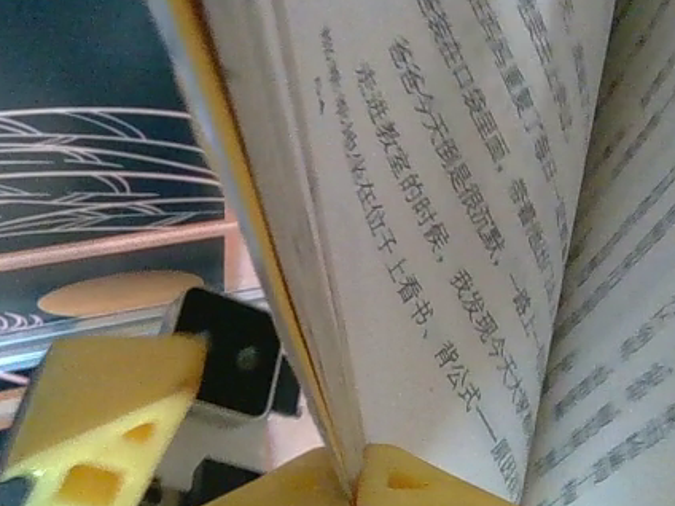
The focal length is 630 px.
depth reading for the spot at pixel (159,428):
12.4 cm
depth reading for the spot at pixel (150,191):
47.4 cm
depth reading for the spot at pixel (120,264):
61.7 cm
depth reading for the spot at pixel (201,223):
55.9 cm
